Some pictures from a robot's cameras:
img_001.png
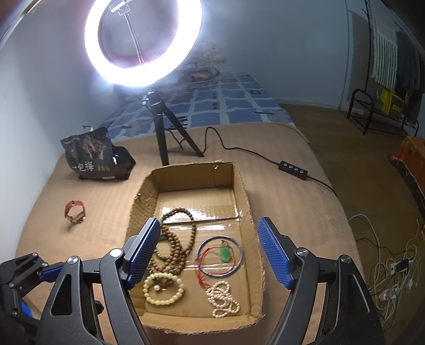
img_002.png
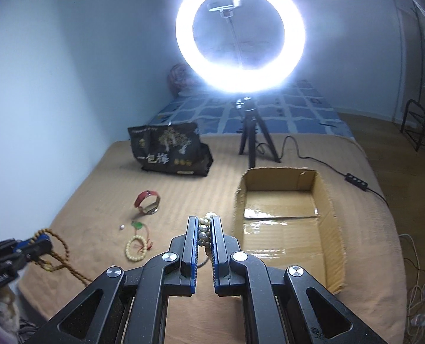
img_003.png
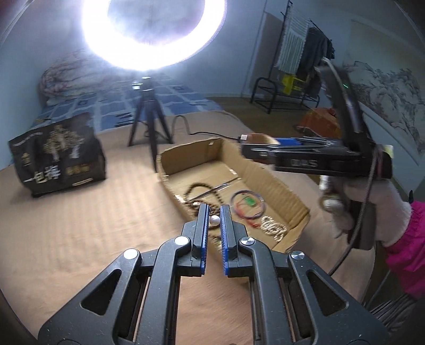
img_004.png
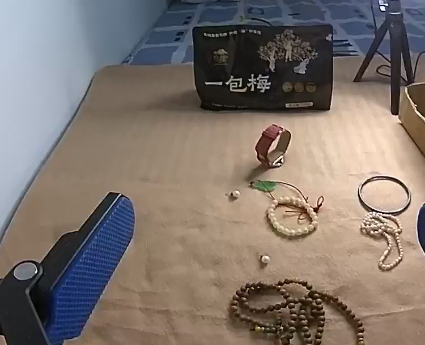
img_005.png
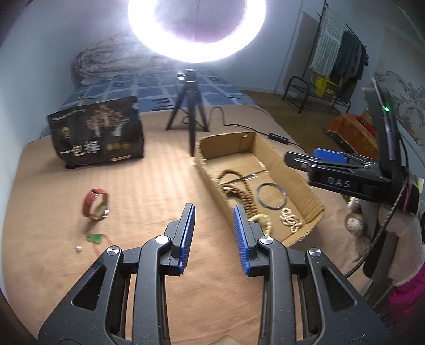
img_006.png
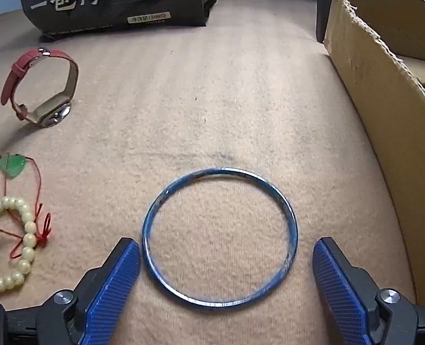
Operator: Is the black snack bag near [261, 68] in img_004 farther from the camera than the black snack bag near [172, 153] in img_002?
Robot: Yes
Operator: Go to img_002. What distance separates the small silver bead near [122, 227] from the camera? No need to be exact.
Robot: 0.39 metres
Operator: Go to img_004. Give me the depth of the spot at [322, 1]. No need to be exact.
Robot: 1.13 metres
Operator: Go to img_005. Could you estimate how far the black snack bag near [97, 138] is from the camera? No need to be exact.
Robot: 0.29 metres
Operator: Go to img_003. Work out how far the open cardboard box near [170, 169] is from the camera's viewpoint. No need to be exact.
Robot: 0.33 metres
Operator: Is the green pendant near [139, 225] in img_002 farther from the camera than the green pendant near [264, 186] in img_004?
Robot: No
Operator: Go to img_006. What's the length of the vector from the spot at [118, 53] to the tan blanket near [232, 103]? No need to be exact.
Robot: 0.13 metres
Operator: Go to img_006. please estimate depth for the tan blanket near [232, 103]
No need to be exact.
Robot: 0.18 metres
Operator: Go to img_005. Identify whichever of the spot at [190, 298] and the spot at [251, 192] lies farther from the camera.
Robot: The spot at [251, 192]
